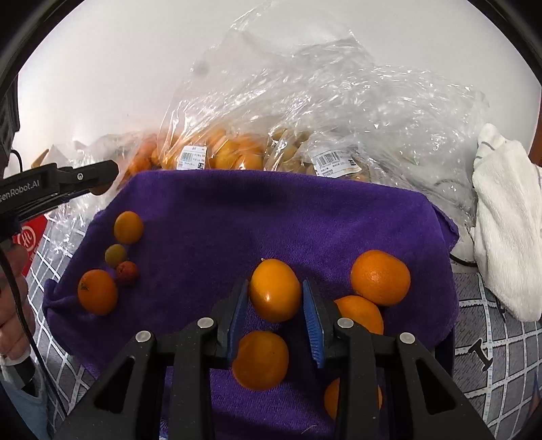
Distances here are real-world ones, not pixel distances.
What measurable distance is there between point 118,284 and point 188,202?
11.2cm

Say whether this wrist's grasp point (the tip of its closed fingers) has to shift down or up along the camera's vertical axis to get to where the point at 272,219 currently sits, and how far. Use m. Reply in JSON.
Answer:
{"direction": "up", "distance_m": 0.046}

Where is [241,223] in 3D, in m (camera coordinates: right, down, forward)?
(-0.030, -0.007, 0.187)

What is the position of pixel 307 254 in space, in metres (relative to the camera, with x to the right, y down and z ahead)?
(0.025, 0.018, 0.160)

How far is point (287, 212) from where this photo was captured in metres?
0.184

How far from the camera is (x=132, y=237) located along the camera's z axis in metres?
0.175

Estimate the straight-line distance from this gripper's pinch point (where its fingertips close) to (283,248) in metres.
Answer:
0.043

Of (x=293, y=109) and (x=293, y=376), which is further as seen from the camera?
(x=293, y=109)

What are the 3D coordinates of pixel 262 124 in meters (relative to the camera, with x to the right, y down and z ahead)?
(-0.017, -0.139, 0.247)

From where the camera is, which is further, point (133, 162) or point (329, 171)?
point (133, 162)

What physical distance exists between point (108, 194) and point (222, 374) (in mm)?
274

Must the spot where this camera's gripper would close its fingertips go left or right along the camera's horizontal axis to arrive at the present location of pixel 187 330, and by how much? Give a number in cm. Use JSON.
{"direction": "left", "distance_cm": 3.5}

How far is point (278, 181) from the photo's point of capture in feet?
0.585

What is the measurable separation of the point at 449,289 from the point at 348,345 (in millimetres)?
89

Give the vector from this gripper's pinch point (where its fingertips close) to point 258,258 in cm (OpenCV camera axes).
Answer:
(-1.4, -1.5, 3.3)

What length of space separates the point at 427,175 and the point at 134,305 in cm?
33.3

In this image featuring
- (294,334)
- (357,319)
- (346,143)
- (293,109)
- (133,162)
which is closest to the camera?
(357,319)

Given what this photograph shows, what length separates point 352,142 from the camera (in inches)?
7.44

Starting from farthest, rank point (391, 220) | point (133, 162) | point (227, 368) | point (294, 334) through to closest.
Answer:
1. point (133, 162)
2. point (391, 220)
3. point (294, 334)
4. point (227, 368)

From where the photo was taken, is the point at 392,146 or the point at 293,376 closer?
the point at 293,376

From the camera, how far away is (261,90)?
0.228 metres

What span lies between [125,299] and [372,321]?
192 millimetres

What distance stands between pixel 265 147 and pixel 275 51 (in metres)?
0.138

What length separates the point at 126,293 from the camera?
0.147 metres

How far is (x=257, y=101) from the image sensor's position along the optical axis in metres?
0.237

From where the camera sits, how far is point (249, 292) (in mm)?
113

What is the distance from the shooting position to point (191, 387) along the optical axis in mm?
44
